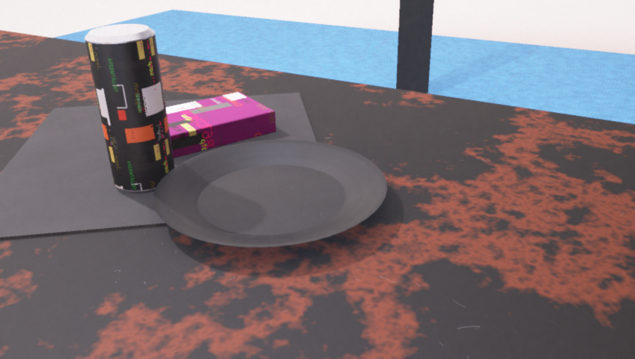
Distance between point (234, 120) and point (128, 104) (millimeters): 143 millimetres
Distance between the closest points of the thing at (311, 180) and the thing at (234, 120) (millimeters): 36 millimetres
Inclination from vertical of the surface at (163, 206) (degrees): 70°
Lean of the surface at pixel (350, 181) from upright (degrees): 70°
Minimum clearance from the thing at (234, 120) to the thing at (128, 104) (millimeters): 18 millimetres
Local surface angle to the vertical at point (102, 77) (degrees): 0°
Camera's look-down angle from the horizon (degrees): 26°
